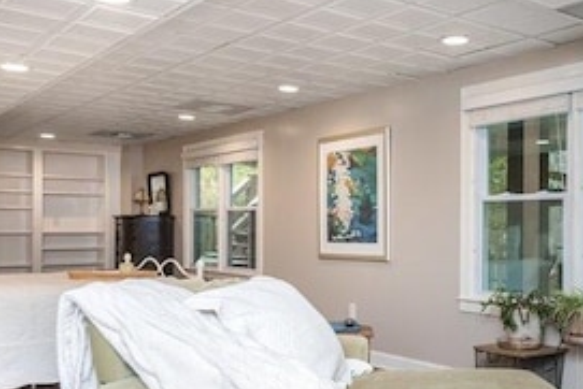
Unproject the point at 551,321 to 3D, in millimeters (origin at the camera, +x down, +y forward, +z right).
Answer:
(738, 3931, 1513)

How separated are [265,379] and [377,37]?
8.23 feet

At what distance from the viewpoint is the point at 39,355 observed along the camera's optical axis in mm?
5272

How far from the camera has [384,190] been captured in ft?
18.0

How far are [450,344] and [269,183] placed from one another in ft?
8.93

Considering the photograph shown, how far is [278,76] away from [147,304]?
10.3 ft

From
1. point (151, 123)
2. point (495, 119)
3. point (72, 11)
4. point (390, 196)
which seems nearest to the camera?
point (72, 11)

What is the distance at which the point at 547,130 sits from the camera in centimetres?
434

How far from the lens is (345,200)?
595 cm

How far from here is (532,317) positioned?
398cm

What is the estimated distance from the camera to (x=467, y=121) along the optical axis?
480 cm

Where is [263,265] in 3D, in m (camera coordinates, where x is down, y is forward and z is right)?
(0.70, 7.10, -0.25)

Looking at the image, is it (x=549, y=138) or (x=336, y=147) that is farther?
(x=336, y=147)

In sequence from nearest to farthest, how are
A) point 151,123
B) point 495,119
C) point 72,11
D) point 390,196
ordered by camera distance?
point 72,11 → point 495,119 → point 390,196 → point 151,123

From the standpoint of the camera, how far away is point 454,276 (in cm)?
487

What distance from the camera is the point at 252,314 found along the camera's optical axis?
2.49m

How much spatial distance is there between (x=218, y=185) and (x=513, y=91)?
4183mm

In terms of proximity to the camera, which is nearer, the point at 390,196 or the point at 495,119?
the point at 495,119

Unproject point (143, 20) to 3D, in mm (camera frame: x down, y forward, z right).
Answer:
(-895, 3872, -740)

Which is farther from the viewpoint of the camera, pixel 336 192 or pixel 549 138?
pixel 336 192

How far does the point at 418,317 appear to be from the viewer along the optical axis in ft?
17.0

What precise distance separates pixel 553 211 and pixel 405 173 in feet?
4.33

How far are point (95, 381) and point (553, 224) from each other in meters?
2.93
